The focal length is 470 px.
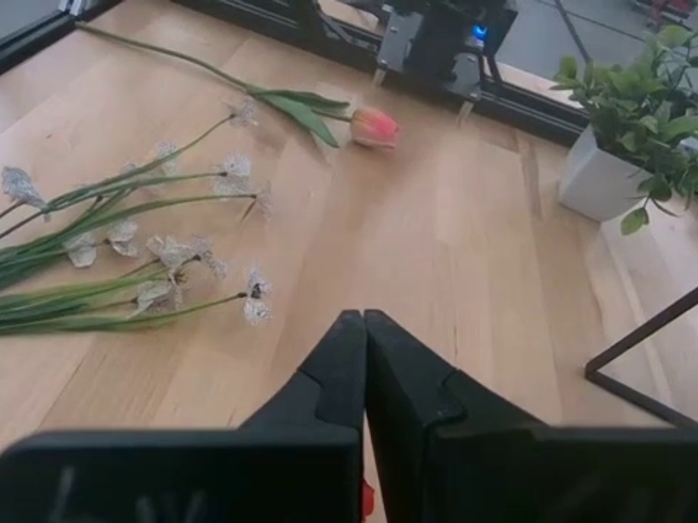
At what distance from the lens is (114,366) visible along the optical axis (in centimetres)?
23.9

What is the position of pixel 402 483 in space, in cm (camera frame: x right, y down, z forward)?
(0.8, 3.5, 7.5)

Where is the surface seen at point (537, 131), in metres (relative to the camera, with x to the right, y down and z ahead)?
(0.221, -0.154, 0.569)

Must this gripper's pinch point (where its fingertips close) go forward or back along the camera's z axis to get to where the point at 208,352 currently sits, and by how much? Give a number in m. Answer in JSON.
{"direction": "forward", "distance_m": 0.151}

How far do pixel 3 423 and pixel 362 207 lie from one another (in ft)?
0.90

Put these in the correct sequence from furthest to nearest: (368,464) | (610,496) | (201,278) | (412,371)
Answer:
(201,278)
(368,464)
(412,371)
(610,496)

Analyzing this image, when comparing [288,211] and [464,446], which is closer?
[464,446]

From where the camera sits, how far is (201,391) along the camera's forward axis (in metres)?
0.24

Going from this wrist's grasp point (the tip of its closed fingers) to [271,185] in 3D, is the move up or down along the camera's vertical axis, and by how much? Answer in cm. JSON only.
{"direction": "up", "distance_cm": 7.8}

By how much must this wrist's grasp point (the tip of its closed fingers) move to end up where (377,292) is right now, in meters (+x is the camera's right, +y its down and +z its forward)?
(0.016, 0.004, 0.220)

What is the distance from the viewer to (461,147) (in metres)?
0.50

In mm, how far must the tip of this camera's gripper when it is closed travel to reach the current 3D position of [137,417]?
169

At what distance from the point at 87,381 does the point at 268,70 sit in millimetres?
371

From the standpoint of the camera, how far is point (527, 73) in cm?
66.3

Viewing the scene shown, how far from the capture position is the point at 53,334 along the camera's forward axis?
0.24m

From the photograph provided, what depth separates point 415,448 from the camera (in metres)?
0.07

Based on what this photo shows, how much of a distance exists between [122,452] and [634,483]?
3.7 cm

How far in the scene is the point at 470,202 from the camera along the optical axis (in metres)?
0.44

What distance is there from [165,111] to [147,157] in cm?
6.5

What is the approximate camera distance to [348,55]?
0.54 metres

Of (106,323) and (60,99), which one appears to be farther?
(60,99)

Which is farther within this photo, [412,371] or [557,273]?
[557,273]

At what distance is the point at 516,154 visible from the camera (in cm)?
52.6

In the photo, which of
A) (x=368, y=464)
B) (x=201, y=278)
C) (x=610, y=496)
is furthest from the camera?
(x=201, y=278)

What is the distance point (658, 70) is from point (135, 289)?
0.44 metres

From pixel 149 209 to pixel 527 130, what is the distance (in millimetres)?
446

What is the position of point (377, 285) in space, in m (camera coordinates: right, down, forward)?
(0.019, 0.017, 0.335)
